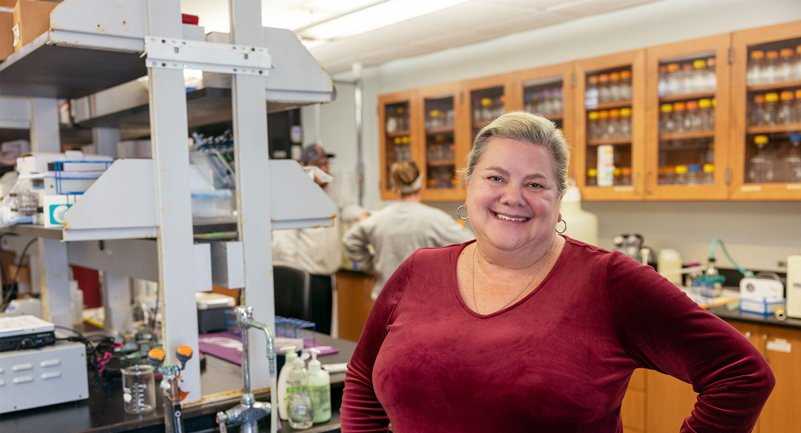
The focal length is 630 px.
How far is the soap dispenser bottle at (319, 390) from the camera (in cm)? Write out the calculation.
Opposite edges: (315, 348), (320, 423)
Physical span: about 20.2 cm
Span in the image = sqrt((320 - 315)^2 + (423 - 348)^2) = 75 px
Distance from the camera = focal length * physical span / span in the image = 630 * 20.2 / 75 = 169.7 cm
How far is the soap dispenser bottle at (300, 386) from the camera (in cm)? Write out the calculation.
Opposite edges: (296, 358), (302, 429)
Physical span: about 18.8 cm
Span in the image = sqrt((302 - 296)^2 + (429 - 358)^2) = 71 px
Distance from the camera = focal length * physical span / span in the image = 630 * 18.8 / 71 = 166.8 cm
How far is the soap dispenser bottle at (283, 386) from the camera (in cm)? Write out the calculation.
Opposite edges: (292, 345), (280, 418)
Physical span: about 20.0 cm
Span in the image = sqrt((292 - 280)^2 + (418 - 345)^2) = 74 px
Distance from the camera = focal length * physical span / span in the image = 630 * 20.0 / 74 = 170.3 cm
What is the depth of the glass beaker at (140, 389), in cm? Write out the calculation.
Opposite edges: (137, 365), (137, 414)
Physical span: about 13.3 cm
Span in the image = 414 - 365 = 49 px
Distance from the camera = focal length * physical span / span in the image = 630 * 13.3 / 49 = 171.0 cm
